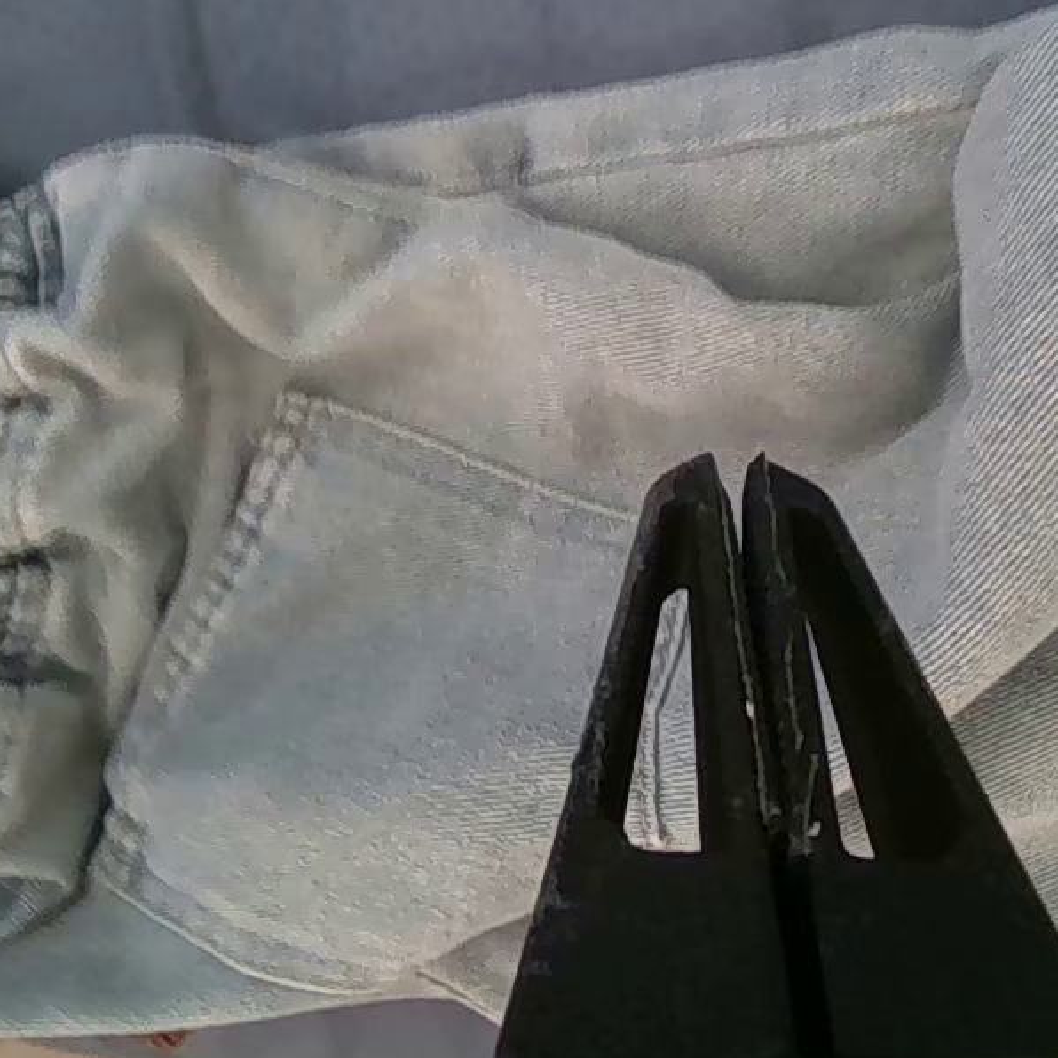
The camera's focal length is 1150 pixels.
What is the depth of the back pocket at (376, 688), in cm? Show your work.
Real size ≈ 12.1 cm
Edges: (267, 976), (465, 455)
Size in the image = √((465 - 267)² + (976 - 455)²) = 557 px
Depth = focal length · real size / size in the image = 1150 · 12.1 / 557 = 25.0 cm
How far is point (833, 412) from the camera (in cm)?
20.8
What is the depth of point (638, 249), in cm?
22.4
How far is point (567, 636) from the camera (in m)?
0.222
